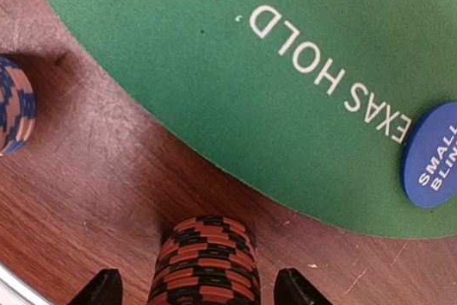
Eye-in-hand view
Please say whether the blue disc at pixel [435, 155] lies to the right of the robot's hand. yep
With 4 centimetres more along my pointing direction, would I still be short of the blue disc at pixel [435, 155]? nope
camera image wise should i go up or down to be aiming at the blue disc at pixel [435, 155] In this camera frame, the fingers aim at the blue disc at pixel [435, 155] once they move up.
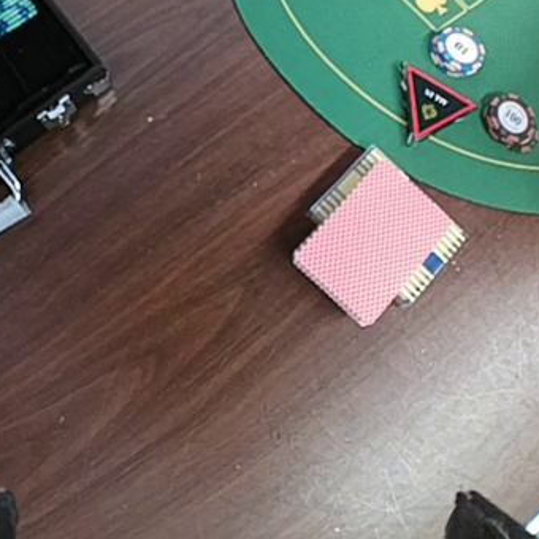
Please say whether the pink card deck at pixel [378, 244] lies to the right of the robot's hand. yep
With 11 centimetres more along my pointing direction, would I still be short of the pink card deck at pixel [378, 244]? yep
